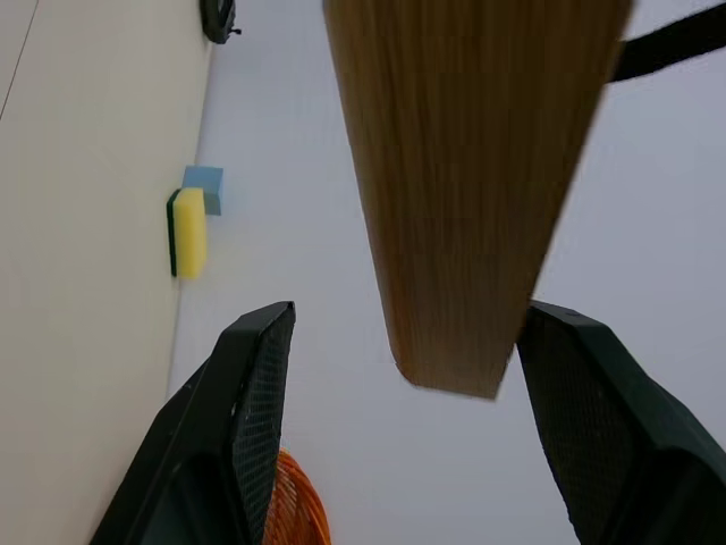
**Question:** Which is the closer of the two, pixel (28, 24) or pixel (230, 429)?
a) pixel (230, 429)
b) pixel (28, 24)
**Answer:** a)

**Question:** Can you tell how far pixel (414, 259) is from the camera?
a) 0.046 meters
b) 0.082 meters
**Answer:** b)

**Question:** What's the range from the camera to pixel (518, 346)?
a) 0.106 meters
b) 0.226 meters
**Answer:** a)

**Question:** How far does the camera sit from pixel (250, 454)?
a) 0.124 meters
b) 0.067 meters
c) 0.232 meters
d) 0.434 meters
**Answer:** b)

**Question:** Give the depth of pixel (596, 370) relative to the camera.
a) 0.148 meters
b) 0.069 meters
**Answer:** b)

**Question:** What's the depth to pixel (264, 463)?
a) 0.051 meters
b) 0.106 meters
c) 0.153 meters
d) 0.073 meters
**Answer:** d)

